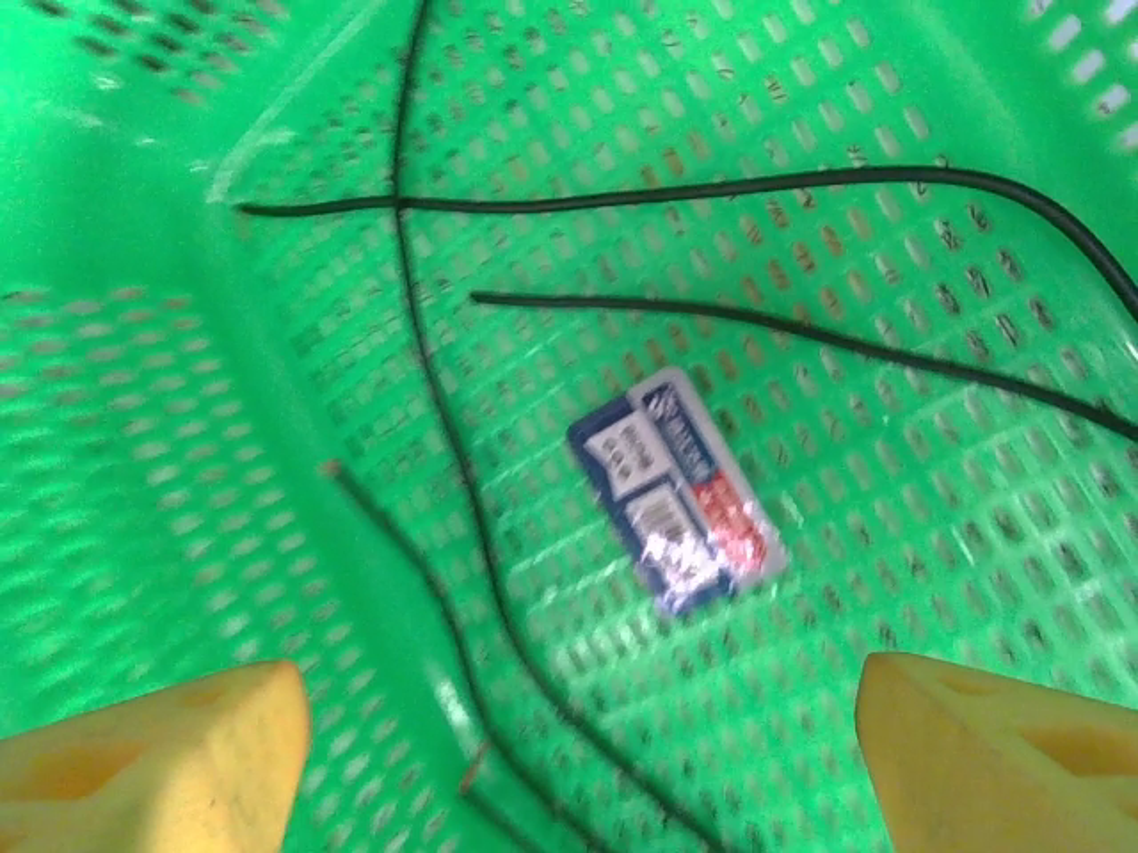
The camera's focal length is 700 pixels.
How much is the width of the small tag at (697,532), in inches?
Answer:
Roughly 1.3 inches.
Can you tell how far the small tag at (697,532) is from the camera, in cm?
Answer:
16.6 centimetres or so.
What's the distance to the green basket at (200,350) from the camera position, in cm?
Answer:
It's roughly 19.2 centimetres from the lens.
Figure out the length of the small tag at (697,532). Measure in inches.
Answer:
About 2.1 inches.
